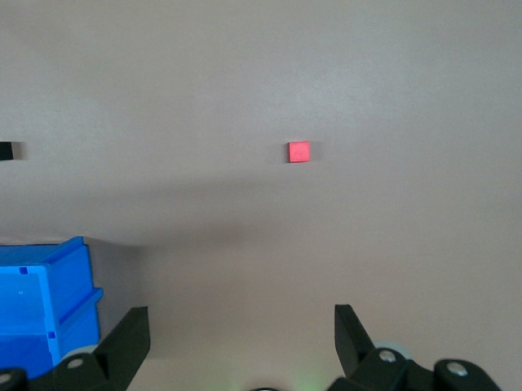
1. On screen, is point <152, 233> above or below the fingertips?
above
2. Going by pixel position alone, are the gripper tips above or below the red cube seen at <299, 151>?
below
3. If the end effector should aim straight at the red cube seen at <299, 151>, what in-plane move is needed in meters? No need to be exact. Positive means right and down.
0.08, -0.09
